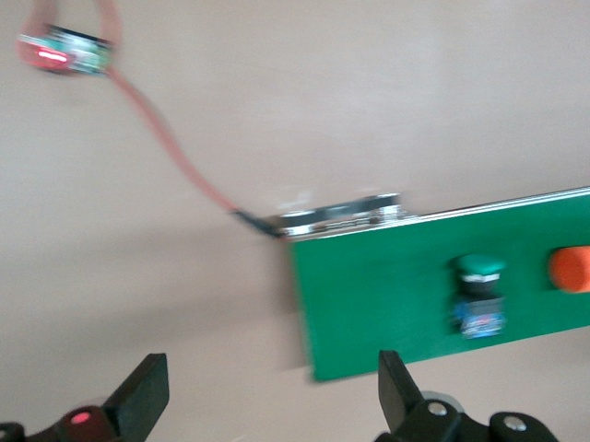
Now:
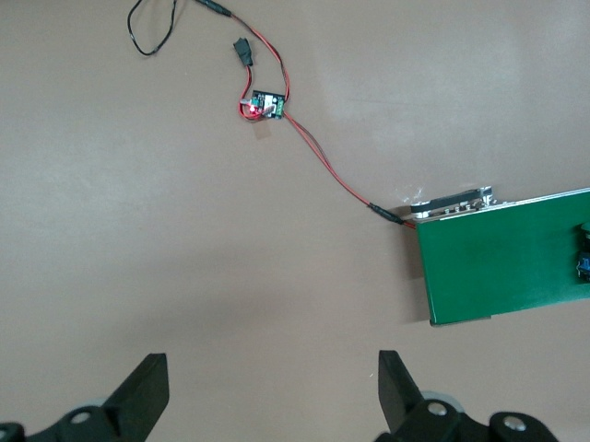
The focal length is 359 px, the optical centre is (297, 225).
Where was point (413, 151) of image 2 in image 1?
[297, 139]
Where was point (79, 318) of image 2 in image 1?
out of view
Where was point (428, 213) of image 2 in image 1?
[309, 227]
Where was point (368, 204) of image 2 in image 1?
[231, 210]
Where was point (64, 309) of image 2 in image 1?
out of view
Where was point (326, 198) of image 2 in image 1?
[173, 198]
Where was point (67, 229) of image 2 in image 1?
out of view
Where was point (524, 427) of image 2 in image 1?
on the gripper
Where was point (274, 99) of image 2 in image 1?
[90, 45]
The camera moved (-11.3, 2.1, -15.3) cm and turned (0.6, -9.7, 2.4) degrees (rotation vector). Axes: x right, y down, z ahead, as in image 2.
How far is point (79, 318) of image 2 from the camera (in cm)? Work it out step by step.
Match in image 1: out of view, so can't triangulate
Depth ≈ 60.4 cm
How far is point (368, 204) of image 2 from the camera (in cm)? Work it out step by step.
Match in image 1: (231, 210)
Lens distortion: small
Corrected for the turn = (231, 210) rotated by (-0.6, 9.7, -2.4) degrees = (292, 215)
Disparity in x = 292 - 368 = -76 px
Pixels from centre = 292 - 297 = -5 px
Depth = (focal length * move right - pixels from centre * move ahead) / disparity = (359 * (-11.3) - (-5) * (-15.3)) / (-76) = (-4056.7 - 76.5) / (-76) = -4133.2 / (-76) = 54.4 cm
